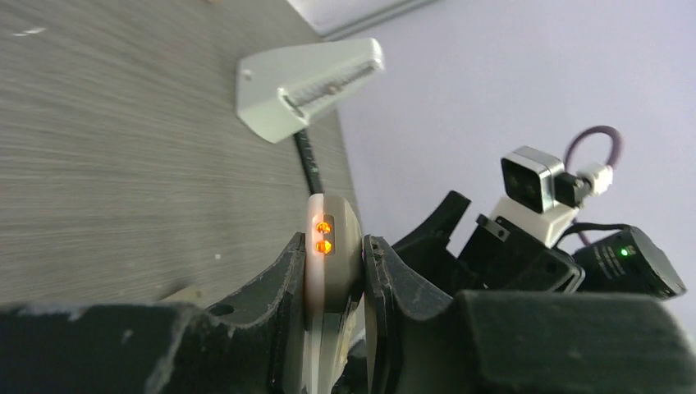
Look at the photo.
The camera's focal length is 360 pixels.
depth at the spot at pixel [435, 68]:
866 mm
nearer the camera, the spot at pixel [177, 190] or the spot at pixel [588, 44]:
The spot at pixel [177, 190]
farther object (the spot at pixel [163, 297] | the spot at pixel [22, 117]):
The spot at pixel [163, 297]
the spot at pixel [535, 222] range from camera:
268 mm
